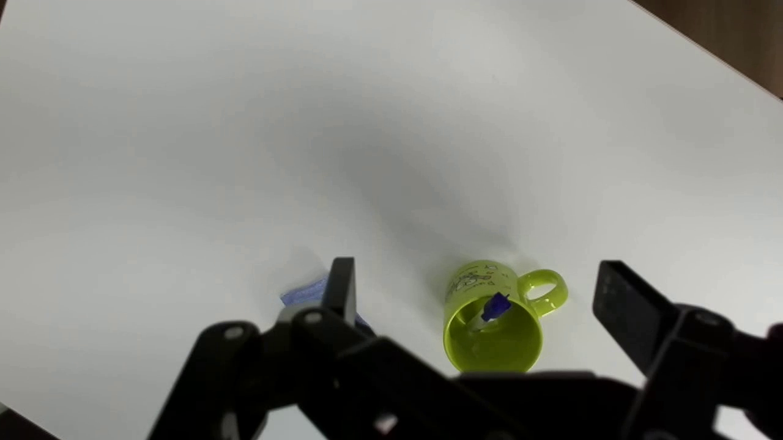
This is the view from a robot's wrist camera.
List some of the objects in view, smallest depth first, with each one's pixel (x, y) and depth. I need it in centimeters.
1. blue marker: [498, 304]; 36.9 cm
2. green mug: [513, 342]; 44.1 cm
3. blue cloth: [314, 291]; 50.2 cm

